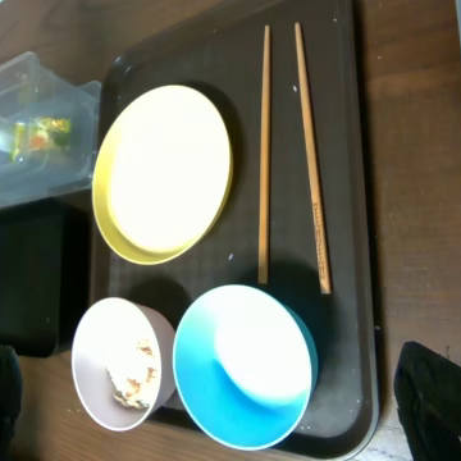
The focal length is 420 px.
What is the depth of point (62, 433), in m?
0.485
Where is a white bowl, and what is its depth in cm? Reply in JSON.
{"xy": [119, 322], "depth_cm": 41.8}
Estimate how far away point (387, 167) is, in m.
0.312
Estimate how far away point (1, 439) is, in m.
0.087
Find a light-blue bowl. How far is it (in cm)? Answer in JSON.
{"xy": [245, 356], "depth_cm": 35.6}
